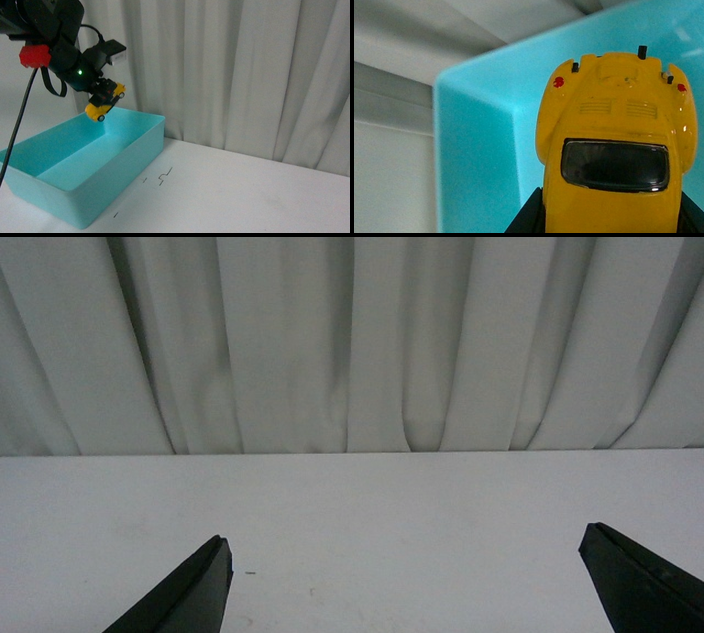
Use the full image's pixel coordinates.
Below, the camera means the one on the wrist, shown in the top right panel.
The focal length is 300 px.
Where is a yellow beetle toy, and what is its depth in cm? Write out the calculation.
Position in the image: (613, 182)
Edge pixels: (544, 173), (682, 173)
Span in the image = 682 − 544 = 138 px
Real span ≈ 3.6 cm
Distance = focal length × real span / span in the image = 300 × 3.6 / 138 = 7.8 cm
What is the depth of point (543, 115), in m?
0.084
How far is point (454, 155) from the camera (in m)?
0.249
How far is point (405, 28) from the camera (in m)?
0.247
